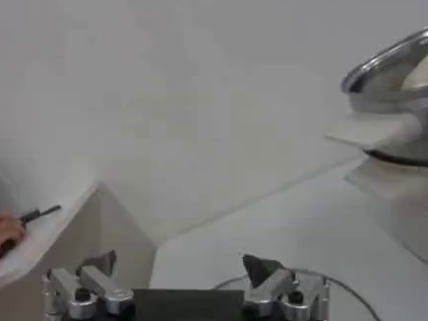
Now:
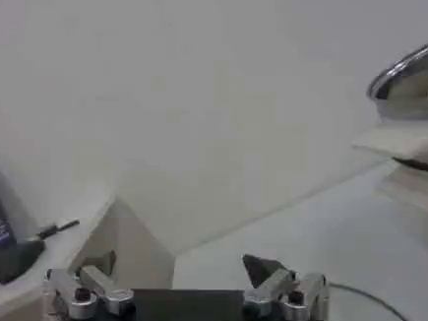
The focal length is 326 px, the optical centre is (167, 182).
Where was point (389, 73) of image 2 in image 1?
[363, 68]
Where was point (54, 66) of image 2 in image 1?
[39, 49]
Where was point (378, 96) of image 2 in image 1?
[352, 89]
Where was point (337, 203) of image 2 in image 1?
[315, 194]
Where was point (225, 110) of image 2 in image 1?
[209, 100]
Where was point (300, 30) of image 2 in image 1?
[285, 22]
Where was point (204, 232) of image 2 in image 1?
[186, 220]
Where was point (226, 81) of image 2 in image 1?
[211, 70]
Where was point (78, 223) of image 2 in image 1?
[60, 208]
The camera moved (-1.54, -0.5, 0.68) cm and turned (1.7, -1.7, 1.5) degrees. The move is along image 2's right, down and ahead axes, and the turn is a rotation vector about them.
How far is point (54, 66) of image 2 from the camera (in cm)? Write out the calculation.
Same point in image 1: (39, 49)
Lens distortion: small
Corrected for the turn = (39, 49) rotated by (-1.7, 1.7, -1.5) degrees = (48, 65)
Shift in x = 48 - 54 = -6 px, too small to triangulate
Depth by eye ≈ 65.2 cm
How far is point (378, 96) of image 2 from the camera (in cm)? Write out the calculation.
Same point in image 1: (352, 89)
Lens distortion: small
Corrected for the turn = (352, 89) rotated by (-1.7, 1.7, -1.5) degrees = (361, 93)
Shift in x = 361 - 378 = -17 px
Pixels from centre = 361 - 167 = 194 px
Depth = (focal length * move right - pixels from centre * move ahead) / shift = (326 * (-1.54) - 194 * 0.68) / (-17) = (-502.04 - 131.92) / (-17) = -633.96 / (-17) = 37.3 cm
